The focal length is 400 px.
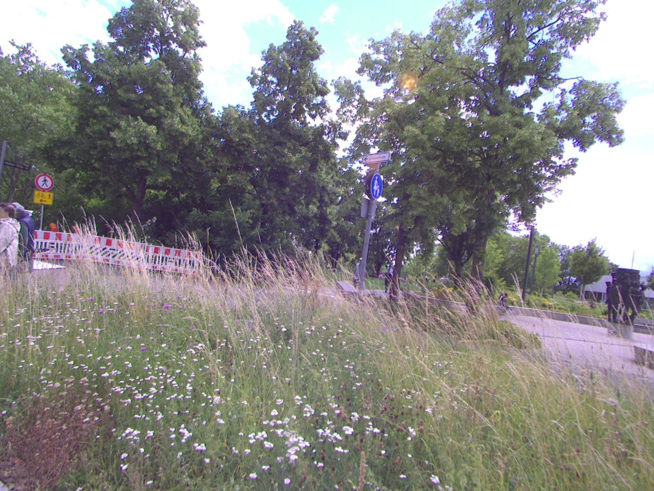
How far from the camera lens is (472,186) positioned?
38.0 feet

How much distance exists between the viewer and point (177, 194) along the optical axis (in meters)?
19.5

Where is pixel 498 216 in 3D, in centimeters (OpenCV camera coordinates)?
(486, -79, 1162)

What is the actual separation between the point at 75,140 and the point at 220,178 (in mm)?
7096

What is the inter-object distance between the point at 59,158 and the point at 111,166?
200cm

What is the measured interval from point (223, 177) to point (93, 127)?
713 cm

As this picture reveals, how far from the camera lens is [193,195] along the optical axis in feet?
56.0

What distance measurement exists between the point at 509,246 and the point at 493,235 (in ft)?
223

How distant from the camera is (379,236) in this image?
50264 millimetres

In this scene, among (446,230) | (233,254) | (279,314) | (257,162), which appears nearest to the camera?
(279,314)

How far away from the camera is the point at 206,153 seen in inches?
698

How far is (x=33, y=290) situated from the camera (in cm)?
461

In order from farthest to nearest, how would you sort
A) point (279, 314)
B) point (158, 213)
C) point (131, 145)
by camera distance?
point (158, 213)
point (131, 145)
point (279, 314)

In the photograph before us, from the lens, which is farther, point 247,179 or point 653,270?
point 653,270

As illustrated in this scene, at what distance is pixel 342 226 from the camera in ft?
131

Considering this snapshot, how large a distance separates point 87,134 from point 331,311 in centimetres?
1670

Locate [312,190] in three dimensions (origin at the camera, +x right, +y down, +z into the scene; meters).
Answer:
(-0.69, -2.43, 18.71)

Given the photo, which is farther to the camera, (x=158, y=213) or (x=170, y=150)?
(x=158, y=213)

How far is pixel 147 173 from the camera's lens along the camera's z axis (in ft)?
55.5

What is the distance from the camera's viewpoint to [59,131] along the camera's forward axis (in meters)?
15.4

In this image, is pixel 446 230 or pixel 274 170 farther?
pixel 446 230

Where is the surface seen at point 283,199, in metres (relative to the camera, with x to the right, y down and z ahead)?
(-1.96, -1.99, 18.17)

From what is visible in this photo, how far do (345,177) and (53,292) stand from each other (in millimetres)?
36720
